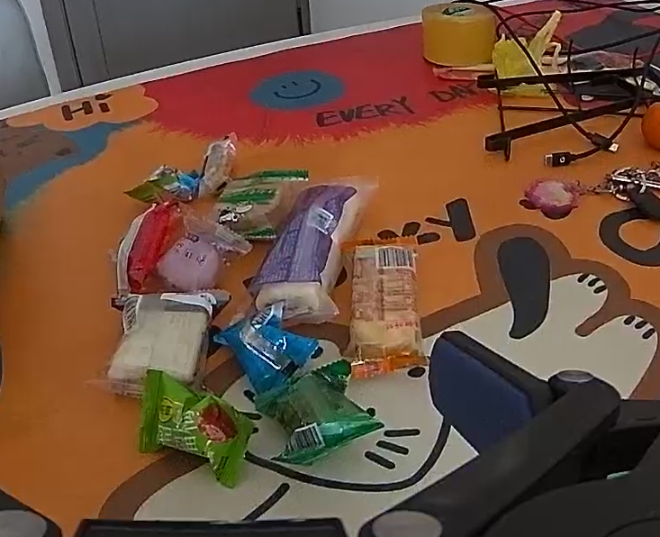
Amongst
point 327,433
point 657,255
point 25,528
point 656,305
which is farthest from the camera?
point 657,255

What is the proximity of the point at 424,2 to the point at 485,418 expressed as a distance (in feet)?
4.89

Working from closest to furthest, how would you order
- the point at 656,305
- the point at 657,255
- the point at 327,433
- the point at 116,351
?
the point at 327,433, the point at 116,351, the point at 656,305, the point at 657,255

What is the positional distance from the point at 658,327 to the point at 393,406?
17.2 centimetres

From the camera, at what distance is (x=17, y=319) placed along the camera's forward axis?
40.2 centimetres

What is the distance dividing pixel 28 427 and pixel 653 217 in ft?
1.42

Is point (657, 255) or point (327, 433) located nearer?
point (327, 433)

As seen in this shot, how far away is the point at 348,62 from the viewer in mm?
691

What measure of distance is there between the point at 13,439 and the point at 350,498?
18.1 cm

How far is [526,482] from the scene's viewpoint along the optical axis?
7.1 centimetres

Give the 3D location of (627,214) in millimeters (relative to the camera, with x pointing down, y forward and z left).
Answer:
(-32, 460, -220)

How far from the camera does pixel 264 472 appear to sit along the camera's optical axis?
12.55 inches

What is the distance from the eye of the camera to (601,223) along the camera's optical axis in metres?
0.46

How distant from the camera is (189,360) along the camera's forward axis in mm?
346

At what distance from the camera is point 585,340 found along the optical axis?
37.4cm

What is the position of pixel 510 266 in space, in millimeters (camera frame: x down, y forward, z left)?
(1, 427, -118)

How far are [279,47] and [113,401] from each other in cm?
51.4

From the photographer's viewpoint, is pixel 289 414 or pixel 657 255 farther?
pixel 657 255

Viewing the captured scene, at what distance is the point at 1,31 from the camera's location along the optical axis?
95.6cm

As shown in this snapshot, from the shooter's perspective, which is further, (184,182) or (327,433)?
(184,182)

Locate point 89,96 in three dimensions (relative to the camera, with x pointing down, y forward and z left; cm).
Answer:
(-18.0, 66.3, 25.3)

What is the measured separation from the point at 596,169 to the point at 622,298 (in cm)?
15.0

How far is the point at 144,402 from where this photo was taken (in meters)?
0.32
